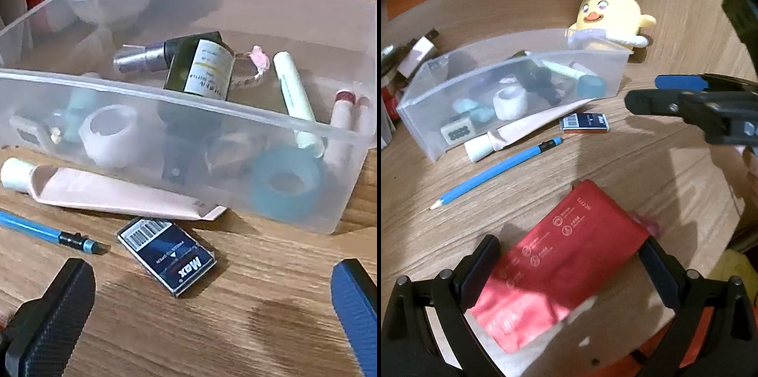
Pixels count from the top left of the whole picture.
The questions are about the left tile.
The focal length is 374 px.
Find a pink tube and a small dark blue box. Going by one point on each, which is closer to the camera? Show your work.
Pink tube: at (108, 187), depth ~ 21.1 cm
Small dark blue box: at (169, 255), depth ~ 18.2 cm
Depths: 18.2 < 21.1
Answer: small dark blue box
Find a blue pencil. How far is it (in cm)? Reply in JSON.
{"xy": [19, 223], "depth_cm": 20.2}
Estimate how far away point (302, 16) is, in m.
0.261
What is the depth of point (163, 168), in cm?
20.1
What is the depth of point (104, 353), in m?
0.154
